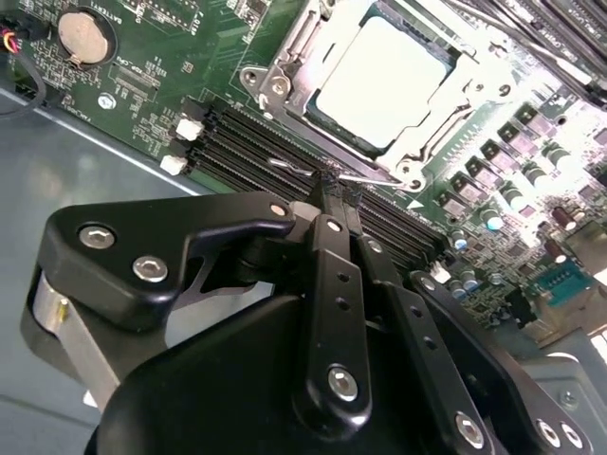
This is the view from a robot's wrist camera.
* **estimated 3D distance, the cpu cover near x=284, y=53 to the spot at pixel x=101, y=397:** 13 centimeters
* **estimated depth of the cpu cover near x=284, y=53:** 15 centimeters
* **the spot at pixel x=403, y=301 to the spot at pixel x=219, y=375 depth separation:** 3 centimeters
* **camera-to-spot at pixel x=227, y=333 distance:** 7 centimeters
